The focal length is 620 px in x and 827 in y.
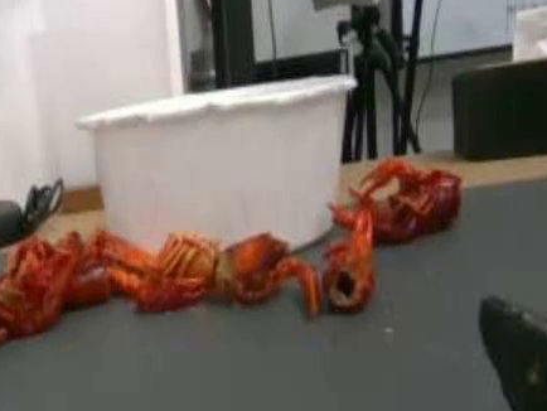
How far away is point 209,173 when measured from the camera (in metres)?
0.420

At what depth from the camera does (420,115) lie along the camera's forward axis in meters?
2.782

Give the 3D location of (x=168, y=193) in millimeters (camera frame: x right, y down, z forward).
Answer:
(-74, -6, 427)

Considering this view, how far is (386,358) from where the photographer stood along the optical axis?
295mm

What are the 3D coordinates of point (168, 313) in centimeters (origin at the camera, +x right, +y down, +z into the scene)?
(-6.5, 5.0, 37.2)

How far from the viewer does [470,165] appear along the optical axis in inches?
28.26

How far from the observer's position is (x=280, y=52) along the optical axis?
2734 millimetres

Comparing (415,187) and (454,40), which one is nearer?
(415,187)

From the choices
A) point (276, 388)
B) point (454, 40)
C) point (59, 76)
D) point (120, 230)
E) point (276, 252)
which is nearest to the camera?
point (276, 388)

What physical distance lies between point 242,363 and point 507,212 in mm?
294

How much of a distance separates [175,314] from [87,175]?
42.4 cm

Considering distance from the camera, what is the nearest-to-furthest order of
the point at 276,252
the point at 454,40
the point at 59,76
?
the point at 276,252 → the point at 59,76 → the point at 454,40

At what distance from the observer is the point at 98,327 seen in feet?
1.191

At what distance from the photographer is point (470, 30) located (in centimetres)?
262.1

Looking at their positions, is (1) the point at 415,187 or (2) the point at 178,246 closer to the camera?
(2) the point at 178,246

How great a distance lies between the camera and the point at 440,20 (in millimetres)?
2599

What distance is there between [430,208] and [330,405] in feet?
0.767

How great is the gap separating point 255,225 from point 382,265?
0.087 m

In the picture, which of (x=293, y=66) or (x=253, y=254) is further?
(x=293, y=66)

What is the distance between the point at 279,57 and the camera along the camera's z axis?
107.70 inches

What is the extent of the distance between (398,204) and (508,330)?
35.5 centimetres

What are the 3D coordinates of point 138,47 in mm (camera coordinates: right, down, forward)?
(-162, -141, 736)

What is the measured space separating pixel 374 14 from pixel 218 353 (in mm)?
1789
